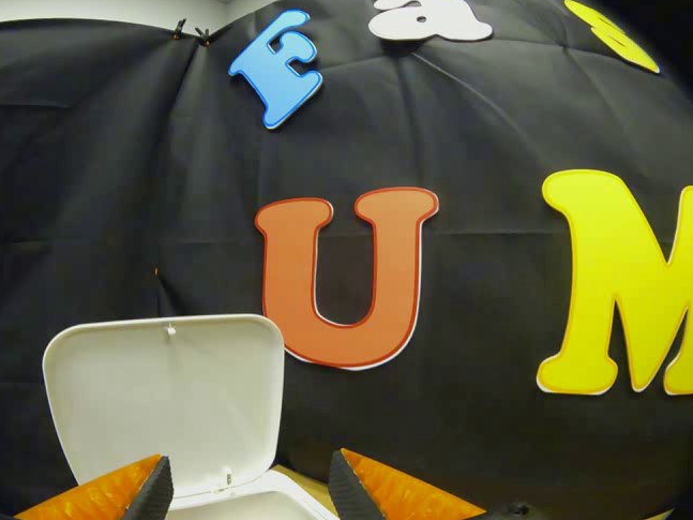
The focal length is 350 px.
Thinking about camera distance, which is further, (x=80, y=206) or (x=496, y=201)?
(x=80, y=206)

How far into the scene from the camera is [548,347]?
1.155 ft

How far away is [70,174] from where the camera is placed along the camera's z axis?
0.549 meters

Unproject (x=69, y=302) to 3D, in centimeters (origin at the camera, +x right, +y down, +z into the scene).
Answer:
(-57.1, 8.1, 53.6)

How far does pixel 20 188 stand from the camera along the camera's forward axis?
464mm

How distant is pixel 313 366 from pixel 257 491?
26.9 centimetres

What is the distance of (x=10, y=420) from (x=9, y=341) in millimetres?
222

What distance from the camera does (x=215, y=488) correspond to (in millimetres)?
226

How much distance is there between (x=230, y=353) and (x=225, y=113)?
0.655 m

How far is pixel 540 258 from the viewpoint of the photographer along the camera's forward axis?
37.2 cm

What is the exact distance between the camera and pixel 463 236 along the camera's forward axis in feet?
1.392

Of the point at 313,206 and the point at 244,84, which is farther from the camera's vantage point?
the point at 244,84

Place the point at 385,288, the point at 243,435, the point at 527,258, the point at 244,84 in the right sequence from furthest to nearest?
the point at 244,84, the point at 385,288, the point at 527,258, the point at 243,435

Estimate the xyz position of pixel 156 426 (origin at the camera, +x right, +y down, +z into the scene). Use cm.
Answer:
(-14.3, 14.6, 20.6)

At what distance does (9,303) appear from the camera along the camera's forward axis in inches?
17.23

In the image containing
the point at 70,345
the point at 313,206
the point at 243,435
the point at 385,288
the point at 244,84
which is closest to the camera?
the point at 70,345

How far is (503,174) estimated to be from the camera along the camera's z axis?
1.328 ft

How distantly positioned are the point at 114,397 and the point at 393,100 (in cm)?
57.3

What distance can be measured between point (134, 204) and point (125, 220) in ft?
0.157

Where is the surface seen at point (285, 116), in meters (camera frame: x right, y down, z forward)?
(-0.099, -0.323, 0.613)

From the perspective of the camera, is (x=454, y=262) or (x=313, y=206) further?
(x=313, y=206)

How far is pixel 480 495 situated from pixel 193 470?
1.345 feet

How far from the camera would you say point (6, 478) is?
329 mm
